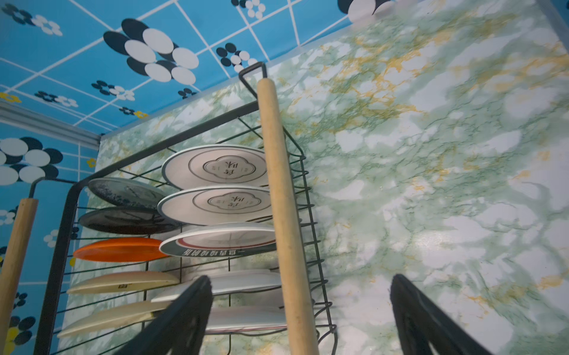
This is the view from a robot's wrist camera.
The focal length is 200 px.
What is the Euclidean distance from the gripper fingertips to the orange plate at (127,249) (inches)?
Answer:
About 14 in.
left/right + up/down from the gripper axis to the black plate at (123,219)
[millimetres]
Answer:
Shift 309 mm left and 138 mm down.
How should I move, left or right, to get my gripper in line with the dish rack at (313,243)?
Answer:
From what I can see, right.
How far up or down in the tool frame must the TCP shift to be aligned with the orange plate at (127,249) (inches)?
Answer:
You'd move 6 in down.
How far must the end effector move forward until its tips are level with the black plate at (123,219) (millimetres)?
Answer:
That'd be 216 mm.
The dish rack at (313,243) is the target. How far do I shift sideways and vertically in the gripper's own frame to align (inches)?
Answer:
You'd move 1 in right and 6 in down.
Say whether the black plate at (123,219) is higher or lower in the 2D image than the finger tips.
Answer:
The black plate at (123,219) is higher in the 2D image.
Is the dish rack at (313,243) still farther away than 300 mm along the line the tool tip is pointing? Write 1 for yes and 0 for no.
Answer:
0
